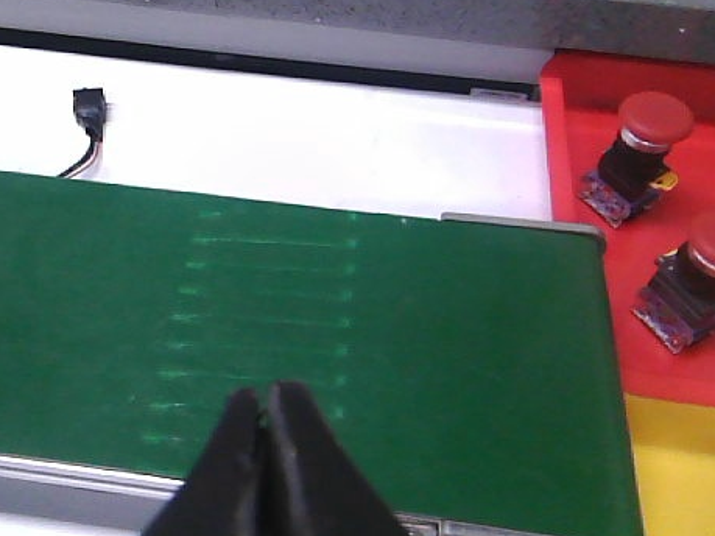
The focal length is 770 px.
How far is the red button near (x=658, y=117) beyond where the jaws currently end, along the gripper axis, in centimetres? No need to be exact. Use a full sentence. The along-axis distance from the fingertips to the red button near (x=658, y=117) works out to 31 cm.
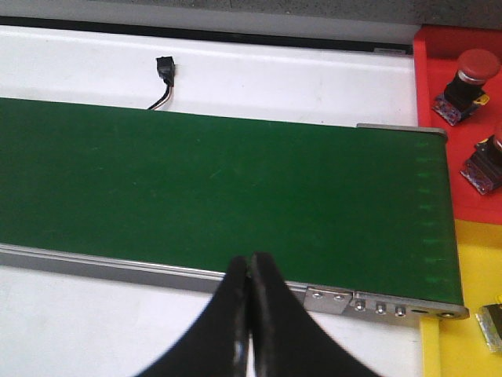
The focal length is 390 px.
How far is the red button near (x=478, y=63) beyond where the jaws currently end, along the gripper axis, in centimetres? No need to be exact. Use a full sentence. The along-axis distance from the fingertips to the red button near (x=478, y=63) works out to 29 cm.
